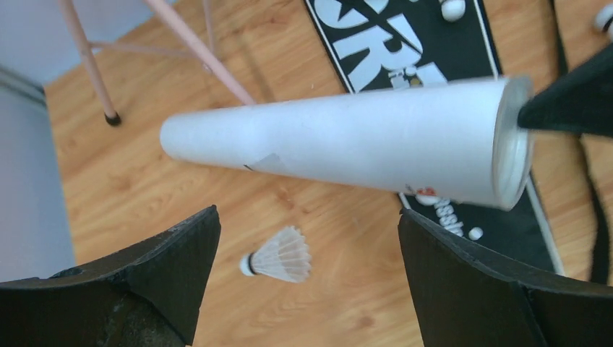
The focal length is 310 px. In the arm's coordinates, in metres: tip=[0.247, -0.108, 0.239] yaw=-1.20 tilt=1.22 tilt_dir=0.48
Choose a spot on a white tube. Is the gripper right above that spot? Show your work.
White tube: pixel (433, 139)
Going straight down, the gripper lands at: (362, 250)
Gap right in the image: about 0.060 m
Gap up in the image: about 0.037 m
Image right, in the arm's axes = (cos(yaw), sin(yaw)) = (cos(-1.20), sin(-1.20)) = (0.362, -0.932)
Image up, in the arm's axes = (-sin(yaw), cos(yaw)) = (0.932, 0.362)
Move = gap right * image right + gap up * image up = 0.060 * (0.362, -0.932) + 0.037 * (0.932, 0.362) = (0.056, -0.043) m
Target = tip + move = (0.247, -0.108) + (0.056, -0.043) = (0.303, -0.151) m
Distance to move = sqrt(0.056^2 + (-0.043)^2) = 0.071 m
Lined up (within 0.02 m)? 0.071 >= 0.02, so no
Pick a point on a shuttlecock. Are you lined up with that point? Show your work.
Shuttlecock: pixel (277, 262)
Going straight down, the gripper lands at: (362, 250)
Gap right in the image: about -0.084 m
Gap up in the image: about -0.014 m
Image right, in the arm's axes = (cos(yaw), sin(yaw)) = (cos(-1.20), sin(-1.20)) = (0.362, -0.932)
Image up, in the arm's axes = (-sin(yaw), cos(yaw)) = (0.932, 0.362)
Move = gap right * image right + gap up * image up = -0.084 * (0.362, -0.932) + (-0.014) * (0.932, 0.362) = (-0.043, 0.073) m
Target = tip + move = (0.247, -0.108) + (-0.043, 0.073) = (0.204, -0.035) m
Distance to move = sqrt((-0.043)^2 + 0.073^2) = 0.085 m
Lined up (within 0.02 m)? 0.085 >= 0.02, so no
